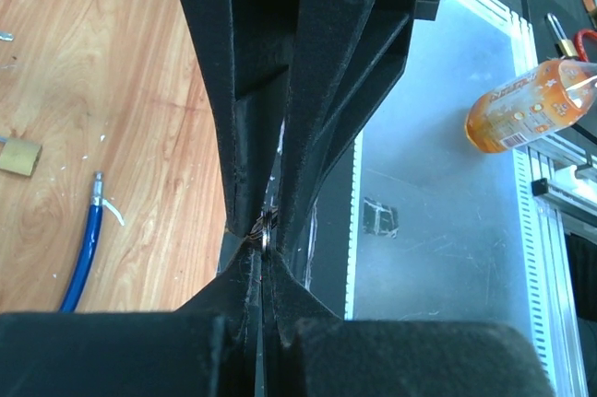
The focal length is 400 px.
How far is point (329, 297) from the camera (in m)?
0.443
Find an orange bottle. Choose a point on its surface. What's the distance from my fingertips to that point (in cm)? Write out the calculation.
Where the fingertips would meet: pixel (260, 250), depth ≈ 14.9 cm
Orange bottle: pixel (547, 100), depth ≈ 53.4 cm
Ahead = object depth − fingertip depth = 53.4 − 14.9 = 38.5 cm
Right of the fingertips ≈ 38.6 cm
Down from the fingertips ≈ -15.4 cm
Straight-line distance = √(ahead² + right² + down²) = √(38.5² + 38.6² + (-15.4)²) = 56.7 cm
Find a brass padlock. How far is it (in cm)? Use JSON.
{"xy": [17, 157], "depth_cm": 32.9}
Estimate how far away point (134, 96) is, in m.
0.406
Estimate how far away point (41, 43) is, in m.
0.376
